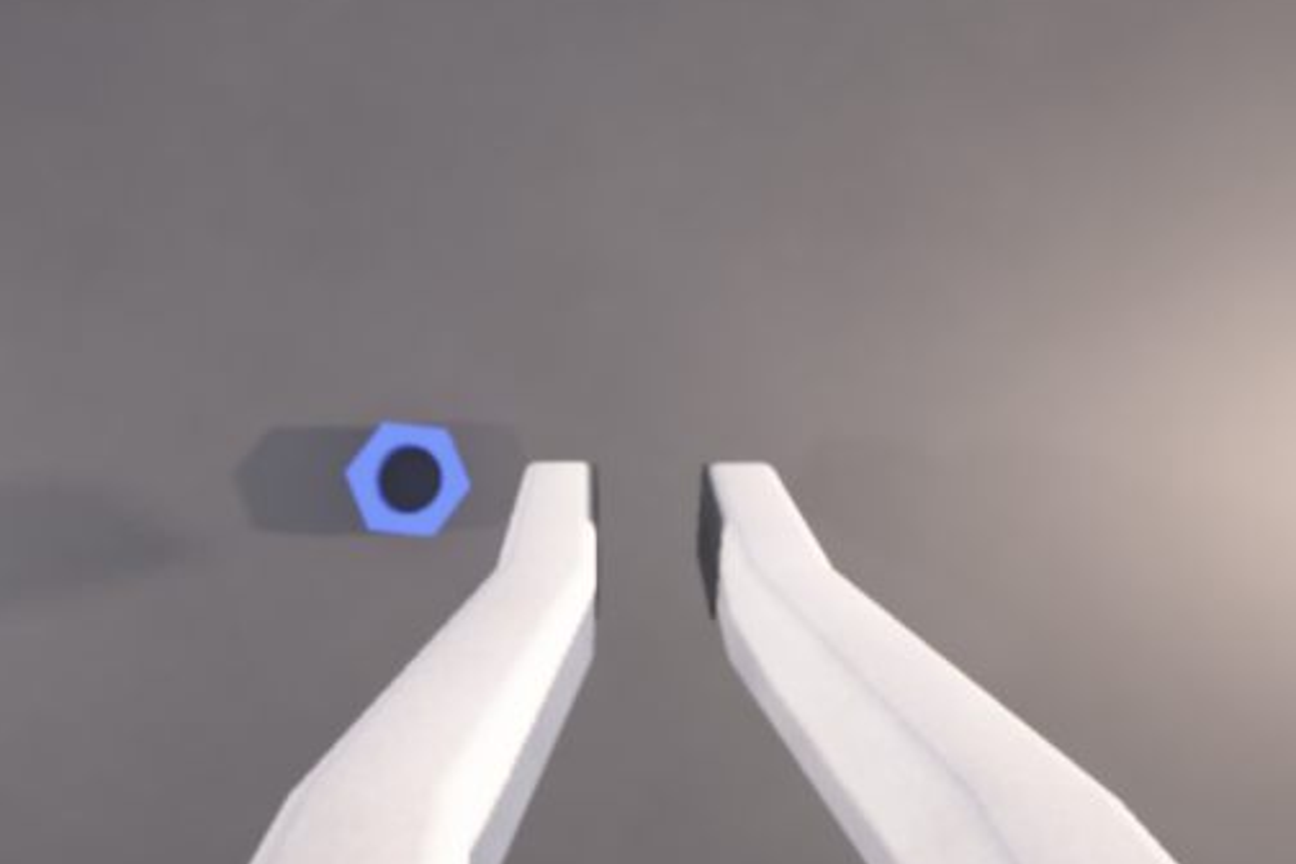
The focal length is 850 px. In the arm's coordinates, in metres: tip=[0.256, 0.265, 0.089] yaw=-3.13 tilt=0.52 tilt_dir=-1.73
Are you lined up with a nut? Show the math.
Nut: at (371, 477)
Going straight down, the gripper lands at: (608, 505)
Offset right in the picture ≈ -0.045 m
Offset up in the picture ≈ 0.005 m
Picture right, in the arm's axes = (cos(yaw), sin(yaw)) = (cos(-3.13), sin(-3.13)) = (-1.000, -0.012)
Picture up, in the arm's axes = (-sin(yaw), cos(yaw)) = (0.012, -1.000)
Move = offset right · picture right + offset up · picture up = -0.045 · (-1.000, -0.012) + 0.005 · (0.012, -1.000) = (0.045, -0.004) m
New position = tip + move = (0.256, 0.265) + (0.045, -0.004) = (0.301, 0.261) m
Distance to move = √(0.045² + (-0.004)²) = 0.045 m
Lined up (within 0.02 m)? 0.045 ≥ 0.02, so no
